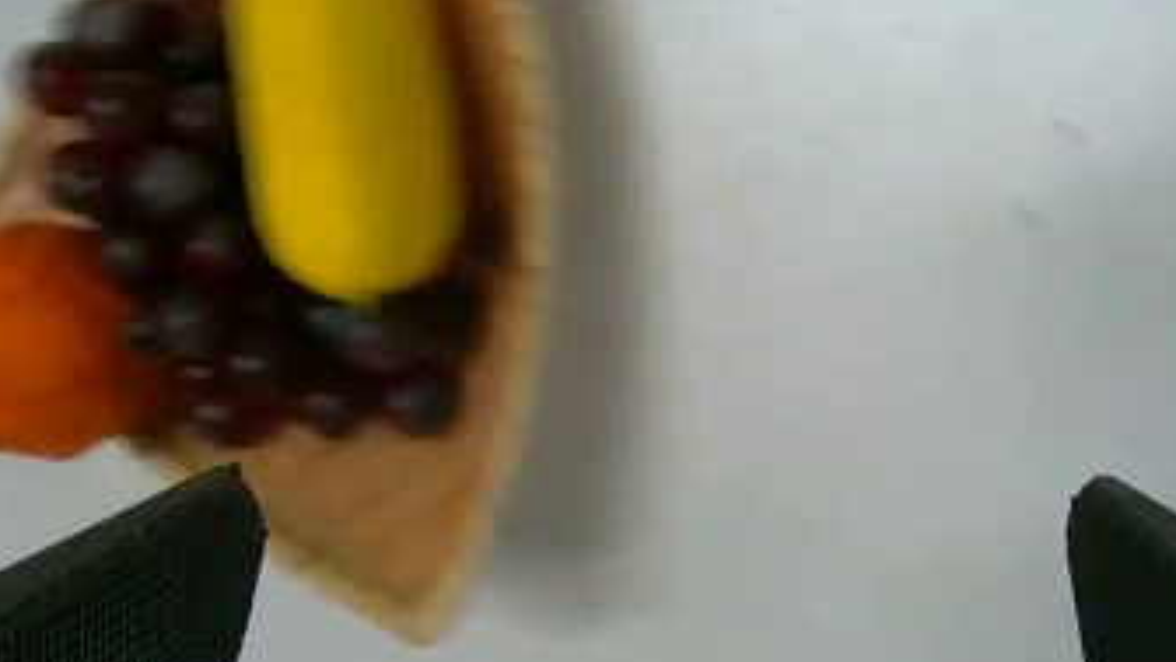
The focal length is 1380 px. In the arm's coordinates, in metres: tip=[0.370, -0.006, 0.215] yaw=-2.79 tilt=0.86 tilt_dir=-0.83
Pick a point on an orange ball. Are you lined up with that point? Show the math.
Orange ball: at (12, 348)
Where the gripper would land if lowered vertically: (1030, 328)
Error right in the image ≈ -0.247 m
Error up in the image ≈ -0.009 m
Image right, in the arm's axes = (cos(yaw), sin(yaw)) = (cos(-2.79), sin(-2.79)) = (-0.939, -0.344)
Image up, in the arm's axes = (-sin(yaw), cos(yaw)) = (0.344, -0.939)
Move = error right * image right + error up * image up = -0.247 * (-0.939, -0.344) + (-0.009) * (0.344, -0.939) = (0.229, 0.093) m
Goal = tip + move = (0.370, -0.006) + (0.229, 0.093) = (0.599, 0.087) m
Length of the move = sqrt(0.229^2 + 0.093^2) = 0.247 m
Lined up (within 0.02 m)? 0.247 >= 0.02, so no
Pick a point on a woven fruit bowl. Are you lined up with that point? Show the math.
Woven fruit bowl: at (379, 513)
Where the gripper would land if lowered vertically: (1030, 328)
Error right in the image ≈ -0.166 m
Error up in the image ≈ -0.055 m
Image right, in the arm's axes = (cos(yaw), sin(yaw)) = (cos(-2.79), sin(-2.79)) = (-0.939, -0.344)
Image up, in the arm's axes = (-sin(yaw), cos(yaw)) = (0.344, -0.939)
Move = error right * image right + error up * image up = -0.166 * (-0.939, -0.344) + (-0.055) * (0.344, -0.939) = (0.137, 0.109) m
Goal = tip + move = (0.370, -0.006) + (0.137, 0.109) = (0.507, 0.103) m
Length of the move = sqrt(0.137^2 + 0.109^2) = 0.175 m
Lined up (within 0.02 m)? 0.175 >= 0.02, so no
